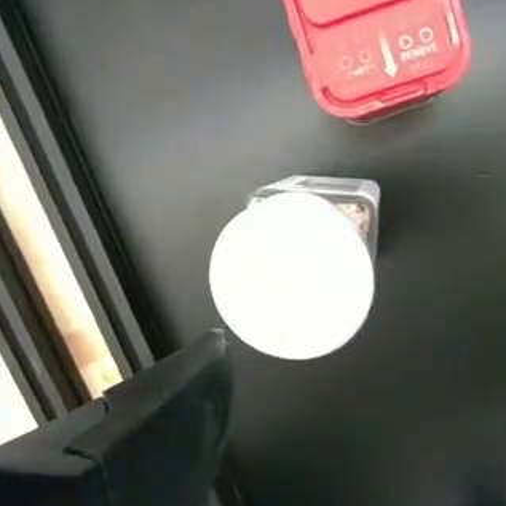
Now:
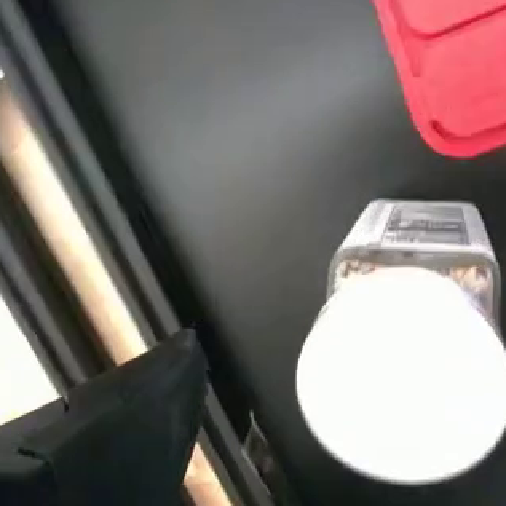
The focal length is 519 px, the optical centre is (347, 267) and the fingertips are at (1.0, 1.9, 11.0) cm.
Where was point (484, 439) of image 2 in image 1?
[348, 322]
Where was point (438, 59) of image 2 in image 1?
[327, 43]
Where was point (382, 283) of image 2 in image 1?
[281, 204]
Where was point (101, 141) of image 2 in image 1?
[57, 118]
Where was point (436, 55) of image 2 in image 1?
[325, 39]
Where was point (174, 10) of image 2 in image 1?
[130, 11]
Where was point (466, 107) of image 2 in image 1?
[348, 78]
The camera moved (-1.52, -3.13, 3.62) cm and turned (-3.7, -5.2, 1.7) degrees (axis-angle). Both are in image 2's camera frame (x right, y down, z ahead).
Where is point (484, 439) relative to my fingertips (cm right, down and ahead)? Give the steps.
Same point in image 1: (348, 322)
Lens distortion: small
Without the rotation = (348, 322) rotated by (3.7, 5.2, -1.7) degrees = (396, 288)
Shift in y = 288 - 439 = -151 px
Pixels from centre = 288 - 267 = 21 px
Depth = (focal length × move down - pixels from centre × move ahead) / shift = (519 × (-3.13) - 21 × 3.62) / (-151) = (-1624.47 - 76.02) / (-151) = -1700.49 / (-151) = 11.3 cm
Right of the camera = (x - centre x) × depth / focal length = (484 - 347) × 11.3 / 519 = 3.0 cm
Down from the camera = (y - centre y) × depth / focal length = (439 - 267) × 11.3 / 519 = 3.7 cm
Offset = (right, down, depth) - fingertips = (3.0, 3.7, 11.3) - (1.0, 1.9, 11.0) = (2.0, 1.8, 0.3) cm
Between the fingers? no
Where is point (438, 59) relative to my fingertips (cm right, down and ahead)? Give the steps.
Same point in image 1: (327, 43)
Lens distortion: small
Without the rotation = (327, 43) rotated by (3.7, 5.2, -1.7) degrees = (367, 2)
Shift in x = 367 - 438 = -71 px
Pixels from centre = 367 - 347 = 20 px
Depth = (focal length × move right - pixels from centre × move ahead) / shift = (519 × (-1.52) - 20 × 3.62) / (-71) = (-788.88 - 72.4) / (-71) = -861.28 / (-71) = 12.1 cm
Right of the camera = (x - centre x) × depth / focal length = (438 - 347) × 12.1 / 519 = 2.1 cm
Down from the camera = (y - centre y) × depth / focal length = (59 - 267) × 12.1 / 519 = -4.8 cm
Offset = (right, down, depth) - fingertips = (2.1, -4.8, 12.1) - (1.0, 1.9, 11.0) = (1.1, -6.7, 1.1) cm
Between the fingers? no
